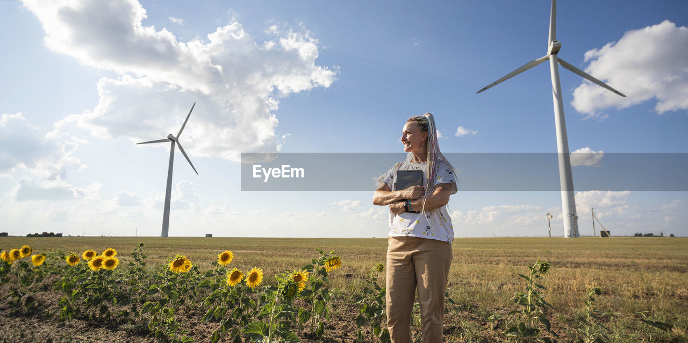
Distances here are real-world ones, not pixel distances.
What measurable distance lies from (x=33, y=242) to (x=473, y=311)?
43.3 metres

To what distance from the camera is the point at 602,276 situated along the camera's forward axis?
11383 mm

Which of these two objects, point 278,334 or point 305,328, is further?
point 305,328

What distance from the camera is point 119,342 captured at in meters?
4.09

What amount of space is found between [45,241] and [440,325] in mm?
47969

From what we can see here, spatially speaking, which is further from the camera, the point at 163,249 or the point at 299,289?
the point at 163,249

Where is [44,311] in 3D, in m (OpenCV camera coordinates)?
(-4.51, 2.10, 5.26)

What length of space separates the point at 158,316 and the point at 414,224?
351 centimetres

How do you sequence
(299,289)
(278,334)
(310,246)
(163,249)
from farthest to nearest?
(310,246), (163,249), (299,289), (278,334)

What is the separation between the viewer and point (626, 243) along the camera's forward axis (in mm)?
40031

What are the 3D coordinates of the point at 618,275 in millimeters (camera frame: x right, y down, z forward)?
(9301, 3526, 11844)

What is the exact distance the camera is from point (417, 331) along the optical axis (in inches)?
179

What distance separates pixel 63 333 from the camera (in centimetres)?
425

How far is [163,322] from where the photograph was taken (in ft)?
14.1

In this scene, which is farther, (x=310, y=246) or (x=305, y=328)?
(x=310, y=246)

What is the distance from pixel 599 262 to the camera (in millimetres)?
17453

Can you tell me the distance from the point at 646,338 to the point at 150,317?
264 inches

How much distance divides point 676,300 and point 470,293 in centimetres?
479

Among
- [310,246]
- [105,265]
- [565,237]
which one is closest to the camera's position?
[105,265]

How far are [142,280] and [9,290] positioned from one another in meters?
2.02

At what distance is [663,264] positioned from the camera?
1670 centimetres

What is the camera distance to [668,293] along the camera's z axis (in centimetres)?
862

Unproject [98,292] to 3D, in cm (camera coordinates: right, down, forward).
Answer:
(-337, 166, 479)
